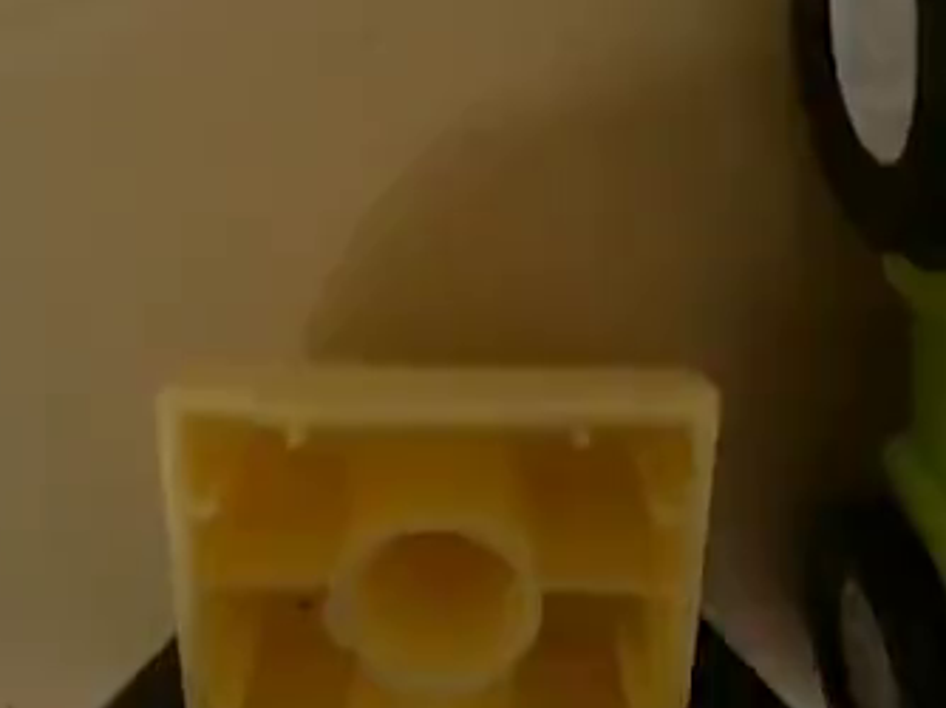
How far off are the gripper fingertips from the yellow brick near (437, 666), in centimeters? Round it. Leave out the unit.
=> 3
